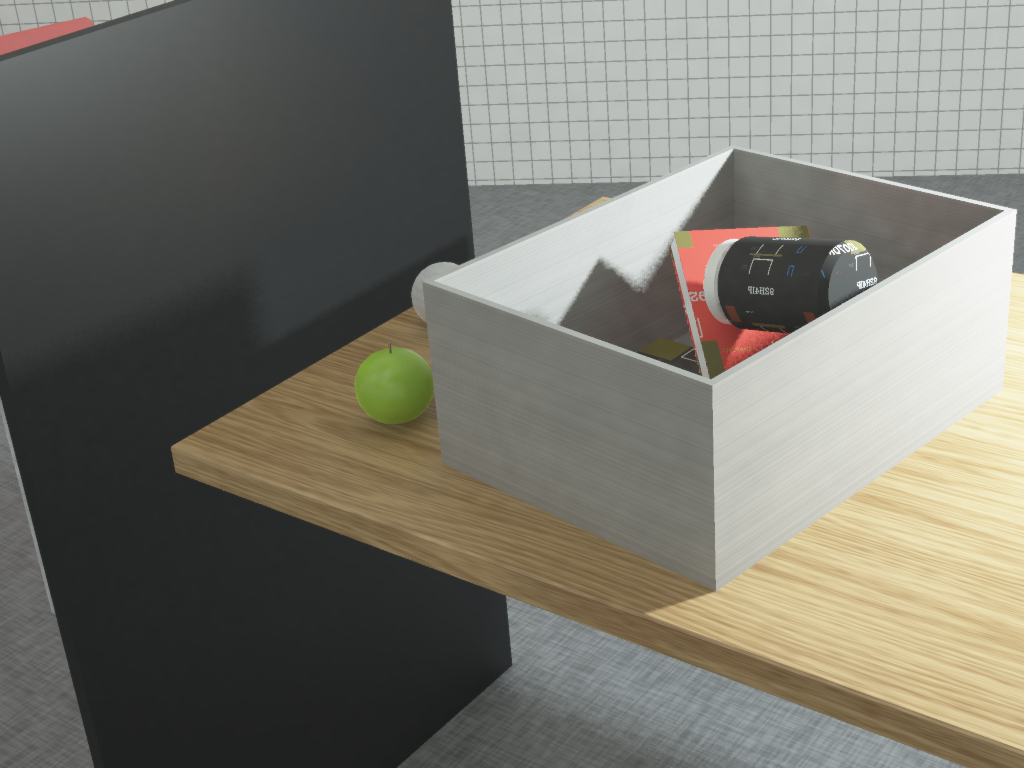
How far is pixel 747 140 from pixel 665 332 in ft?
8.968

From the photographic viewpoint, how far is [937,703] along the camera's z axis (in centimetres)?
101.5

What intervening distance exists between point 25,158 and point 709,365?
0.674 metres

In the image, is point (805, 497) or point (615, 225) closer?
point (805, 497)

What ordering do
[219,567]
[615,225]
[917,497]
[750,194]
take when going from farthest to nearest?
1. [219,567]
2. [750,194]
3. [615,225]
4. [917,497]

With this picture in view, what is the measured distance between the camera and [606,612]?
1147 mm

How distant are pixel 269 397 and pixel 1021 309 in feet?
2.404

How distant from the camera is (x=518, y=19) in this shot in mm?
4063

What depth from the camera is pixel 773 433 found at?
1138 mm

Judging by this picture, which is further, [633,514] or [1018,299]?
[1018,299]

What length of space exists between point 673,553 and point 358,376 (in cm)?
36.8

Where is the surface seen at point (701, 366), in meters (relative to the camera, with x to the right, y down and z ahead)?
(0.162, -0.015, 1.335)

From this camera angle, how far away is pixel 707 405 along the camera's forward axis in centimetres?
107.7

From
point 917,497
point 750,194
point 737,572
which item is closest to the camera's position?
point 737,572

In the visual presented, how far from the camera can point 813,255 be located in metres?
1.231

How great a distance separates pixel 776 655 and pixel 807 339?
0.230 metres

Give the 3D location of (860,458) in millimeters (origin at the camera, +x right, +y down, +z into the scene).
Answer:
(276, 59, 1239)

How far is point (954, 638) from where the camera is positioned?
1.074 metres

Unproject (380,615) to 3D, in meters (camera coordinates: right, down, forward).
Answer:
(-0.175, 0.309, 2.083)

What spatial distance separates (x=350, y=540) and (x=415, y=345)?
514 mm

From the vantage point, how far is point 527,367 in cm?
120.7

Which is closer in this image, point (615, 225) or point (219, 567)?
point (615, 225)

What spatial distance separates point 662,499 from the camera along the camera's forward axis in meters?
1.149
